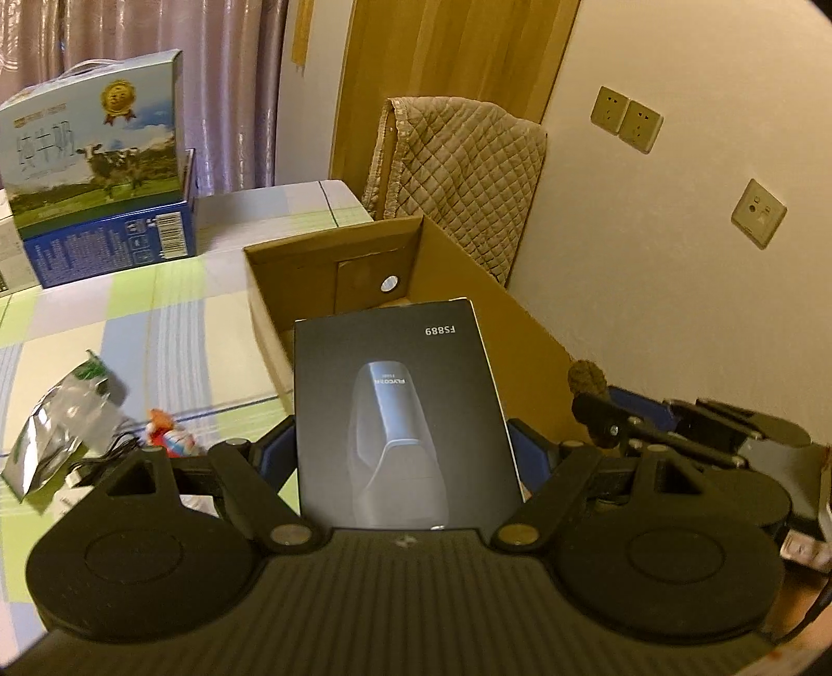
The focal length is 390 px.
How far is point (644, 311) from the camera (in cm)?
69.4
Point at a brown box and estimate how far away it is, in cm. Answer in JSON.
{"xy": [322, 273], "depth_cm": 41.3}
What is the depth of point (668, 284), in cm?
62.9
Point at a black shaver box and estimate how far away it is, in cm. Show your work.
Pixel: (403, 437)
Opposite edges: (297, 439), (503, 416)
Size in pixels = √((503 − 297)² + (439 − 416)²) = 207 px
Actual size ≈ 7.4 cm
Depth = focal length × actual size ÷ size in pixels = 390 × 7.4 ÷ 207 = 13.9 cm
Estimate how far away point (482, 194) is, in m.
0.832
